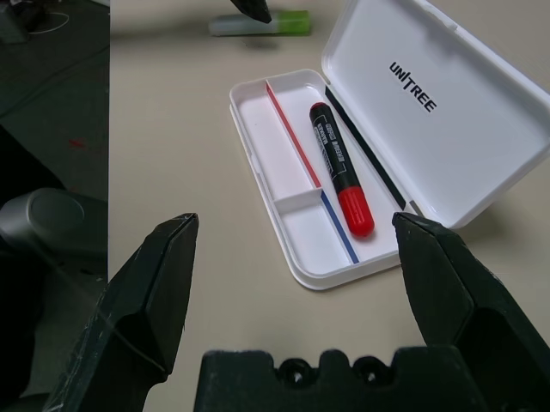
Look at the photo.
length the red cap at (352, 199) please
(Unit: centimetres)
roughly 3.4 centimeters
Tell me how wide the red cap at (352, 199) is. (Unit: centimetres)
roughly 1.5 centimeters
